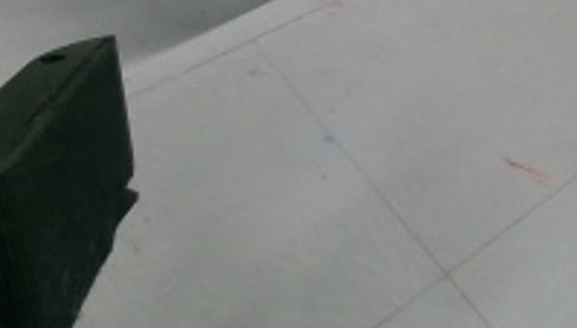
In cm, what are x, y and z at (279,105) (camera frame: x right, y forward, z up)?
(-0.2, 18.5, 1.7)

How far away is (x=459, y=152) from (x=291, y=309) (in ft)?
0.219

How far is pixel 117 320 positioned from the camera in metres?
0.153

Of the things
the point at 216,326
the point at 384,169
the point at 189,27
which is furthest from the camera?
the point at 189,27

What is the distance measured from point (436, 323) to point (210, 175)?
70 millimetres

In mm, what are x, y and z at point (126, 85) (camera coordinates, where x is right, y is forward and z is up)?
(-47, 187, 23)

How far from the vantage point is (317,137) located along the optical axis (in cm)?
18.0

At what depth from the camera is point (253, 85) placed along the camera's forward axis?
0.619 feet

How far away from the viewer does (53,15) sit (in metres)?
0.200

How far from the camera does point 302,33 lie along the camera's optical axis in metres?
0.200

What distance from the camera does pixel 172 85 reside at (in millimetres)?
188

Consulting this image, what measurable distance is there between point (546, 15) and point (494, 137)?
0.057m

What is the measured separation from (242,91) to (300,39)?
0.027m

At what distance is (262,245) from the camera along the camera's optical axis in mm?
163

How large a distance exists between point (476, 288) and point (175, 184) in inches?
3.28

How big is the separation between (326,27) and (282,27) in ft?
0.046

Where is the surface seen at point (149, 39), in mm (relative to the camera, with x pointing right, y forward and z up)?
(-43, 196, 39)

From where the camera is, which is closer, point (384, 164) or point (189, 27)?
point (384, 164)

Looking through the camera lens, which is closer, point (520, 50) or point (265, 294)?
point (265, 294)

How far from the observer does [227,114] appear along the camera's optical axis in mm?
183

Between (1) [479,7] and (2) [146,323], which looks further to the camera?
(1) [479,7]

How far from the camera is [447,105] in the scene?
18.8cm

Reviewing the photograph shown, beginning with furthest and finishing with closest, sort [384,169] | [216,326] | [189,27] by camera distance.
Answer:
1. [189,27]
2. [384,169]
3. [216,326]
